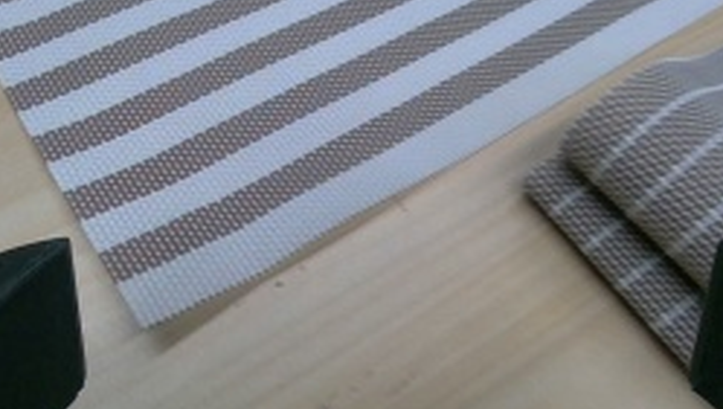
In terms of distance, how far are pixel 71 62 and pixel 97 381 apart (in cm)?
10.2

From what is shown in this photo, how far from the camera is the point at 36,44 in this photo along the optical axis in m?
0.194

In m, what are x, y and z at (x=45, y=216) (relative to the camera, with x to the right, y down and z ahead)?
(-0.086, 0.003, 0.166)

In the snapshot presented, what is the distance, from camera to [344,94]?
0.643 ft

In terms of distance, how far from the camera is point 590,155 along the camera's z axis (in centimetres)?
16.4

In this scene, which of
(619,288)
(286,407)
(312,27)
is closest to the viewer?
(286,407)

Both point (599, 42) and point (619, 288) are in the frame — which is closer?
point (619, 288)

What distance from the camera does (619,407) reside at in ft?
0.512

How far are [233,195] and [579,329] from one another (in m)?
0.099

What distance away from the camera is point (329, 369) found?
0.153 meters

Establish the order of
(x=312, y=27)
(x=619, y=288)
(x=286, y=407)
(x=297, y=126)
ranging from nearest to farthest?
(x=286, y=407)
(x=619, y=288)
(x=297, y=126)
(x=312, y=27)

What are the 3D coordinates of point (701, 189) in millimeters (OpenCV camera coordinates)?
(80, -3, 153)

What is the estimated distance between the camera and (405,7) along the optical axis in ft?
0.713

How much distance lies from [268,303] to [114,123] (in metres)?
0.073

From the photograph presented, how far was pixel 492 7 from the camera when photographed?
222mm

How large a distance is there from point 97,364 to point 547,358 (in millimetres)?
111

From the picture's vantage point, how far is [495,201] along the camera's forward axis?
0.182 metres

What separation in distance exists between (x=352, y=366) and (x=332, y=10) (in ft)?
0.398

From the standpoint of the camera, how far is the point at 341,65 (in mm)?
202

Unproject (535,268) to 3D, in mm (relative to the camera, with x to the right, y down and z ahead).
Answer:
(47, 17, 173)

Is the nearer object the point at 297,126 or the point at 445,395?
the point at 445,395

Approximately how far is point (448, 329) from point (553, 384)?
0.094 feet
